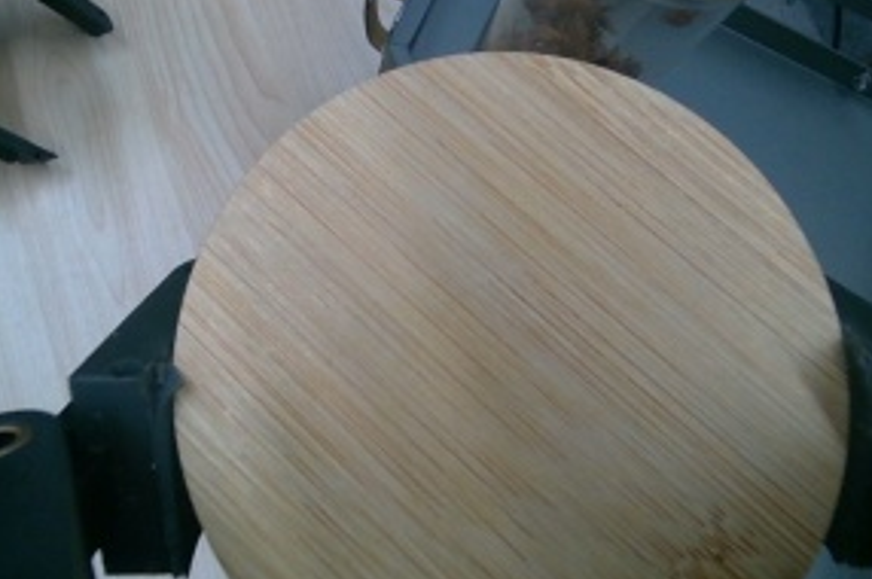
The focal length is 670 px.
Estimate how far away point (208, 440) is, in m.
0.069
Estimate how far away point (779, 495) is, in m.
0.069
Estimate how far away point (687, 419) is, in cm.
7.0
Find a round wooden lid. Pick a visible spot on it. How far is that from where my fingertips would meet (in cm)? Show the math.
Where the fingertips would meet: pixel (475, 276), depth ≈ 11.2 cm
Round wooden lid: pixel (510, 400), depth ≈ 7.0 cm
Ahead = object depth - fingertip depth = 7.0 - 11.2 = -4.2 cm
Right of the fingertips ≈ 0.0 cm
Down from the fingertips ≈ 1.1 cm
Distance = sqrt(ahead^2 + right^2 + down^2) = sqrt((-4.2)^2 + 0.0^2 + 1.1^2) = 4.3 cm
